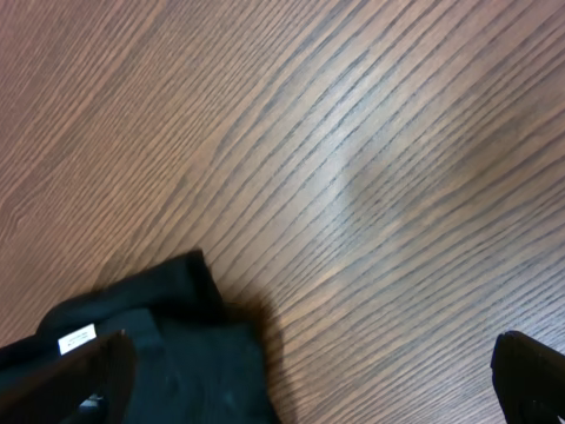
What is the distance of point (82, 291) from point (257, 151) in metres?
0.204

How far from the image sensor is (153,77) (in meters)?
0.274

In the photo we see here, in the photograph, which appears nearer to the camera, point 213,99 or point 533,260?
point 533,260

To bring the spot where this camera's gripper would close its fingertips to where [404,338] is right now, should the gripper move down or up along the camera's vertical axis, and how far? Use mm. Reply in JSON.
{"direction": "down", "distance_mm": 52}

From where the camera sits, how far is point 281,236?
0.878 ft

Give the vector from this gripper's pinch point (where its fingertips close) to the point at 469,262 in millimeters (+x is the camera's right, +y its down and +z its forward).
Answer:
(109, -3, 134)

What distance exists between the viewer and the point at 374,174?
0.238 meters

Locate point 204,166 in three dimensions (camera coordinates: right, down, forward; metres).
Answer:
(-0.055, -0.032, 0.276)

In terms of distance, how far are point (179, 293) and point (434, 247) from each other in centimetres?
18.8

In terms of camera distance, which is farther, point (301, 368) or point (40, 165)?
point (40, 165)

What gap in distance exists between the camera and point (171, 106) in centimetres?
27.5

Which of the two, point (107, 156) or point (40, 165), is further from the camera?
point (40, 165)

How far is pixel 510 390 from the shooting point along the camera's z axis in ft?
0.274

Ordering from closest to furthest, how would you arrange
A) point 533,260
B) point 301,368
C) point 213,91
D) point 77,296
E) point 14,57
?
point 533,260, point 213,91, point 301,368, point 14,57, point 77,296

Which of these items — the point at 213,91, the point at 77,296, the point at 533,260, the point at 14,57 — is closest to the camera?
the point at 533,260

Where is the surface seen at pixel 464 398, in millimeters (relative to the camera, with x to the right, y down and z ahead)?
(123, 126, 248)

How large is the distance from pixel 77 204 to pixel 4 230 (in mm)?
89

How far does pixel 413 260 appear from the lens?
24.1 centimetres

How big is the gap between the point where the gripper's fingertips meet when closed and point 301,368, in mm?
207

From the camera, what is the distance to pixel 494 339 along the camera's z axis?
0.234 meters

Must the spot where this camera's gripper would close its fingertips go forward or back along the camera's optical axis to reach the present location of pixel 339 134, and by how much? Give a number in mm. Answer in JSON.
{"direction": "forward", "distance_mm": 145}

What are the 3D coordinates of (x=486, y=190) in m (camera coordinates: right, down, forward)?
(0.122, -0.013, 0.217)

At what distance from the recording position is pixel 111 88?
0.288 metres

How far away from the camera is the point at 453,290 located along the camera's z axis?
236 mm

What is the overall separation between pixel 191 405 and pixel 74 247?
16.1 cm

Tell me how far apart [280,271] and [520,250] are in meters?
0.156

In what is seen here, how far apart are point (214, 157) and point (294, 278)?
0.335 ft
